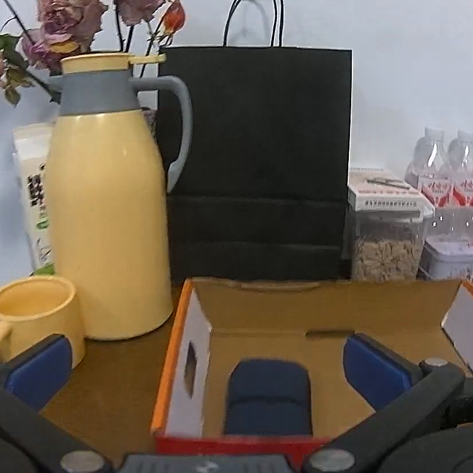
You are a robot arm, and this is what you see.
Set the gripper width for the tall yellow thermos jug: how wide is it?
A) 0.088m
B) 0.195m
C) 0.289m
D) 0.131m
D
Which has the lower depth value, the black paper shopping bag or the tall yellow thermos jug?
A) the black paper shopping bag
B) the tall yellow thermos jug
B
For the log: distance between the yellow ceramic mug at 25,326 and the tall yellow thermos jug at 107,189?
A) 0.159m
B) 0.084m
A
